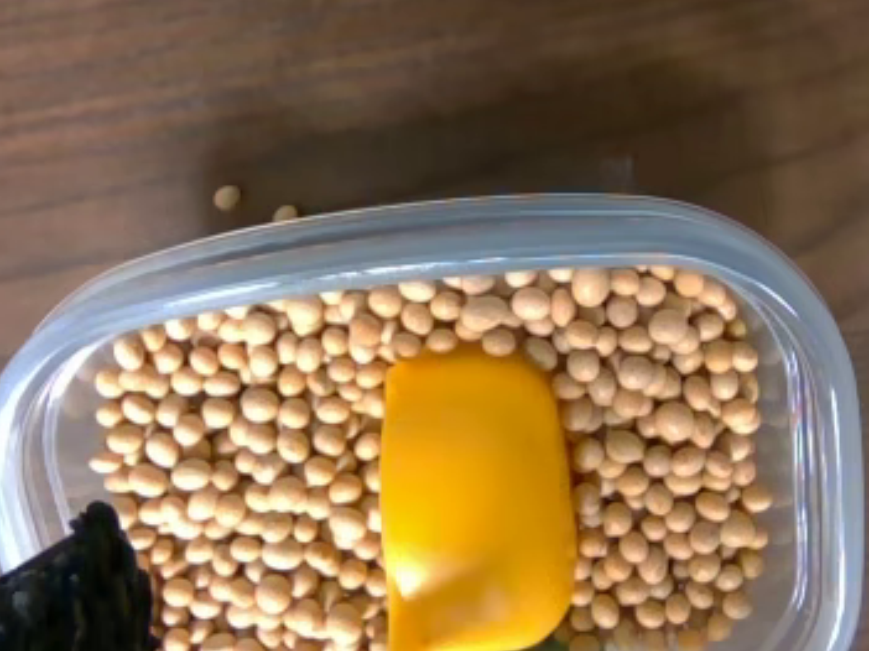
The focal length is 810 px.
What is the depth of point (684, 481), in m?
0.17
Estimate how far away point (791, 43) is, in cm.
19.9
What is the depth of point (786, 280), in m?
0.14
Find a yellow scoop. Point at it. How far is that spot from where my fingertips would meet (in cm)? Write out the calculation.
Where the fingertips would meet: pixel (510, 565), depth ≈ 9.5 cm
Yellow scoop: pixel (479, 518), depth ≈ 15.1 cm
Ahead = object depth - fingertip depth = 15.1 - 9.5 = 5.6 cm
Right of the fingertips ≈ -0.6 cm
Down from the fingertips ≈ 1.2 cm
Straight-line distance = sqrt(ahead^2 + right^2 + down^2) = sqrt(5.6^2 + (-0.6)^2 + 1.2^2) = 5.8 cm
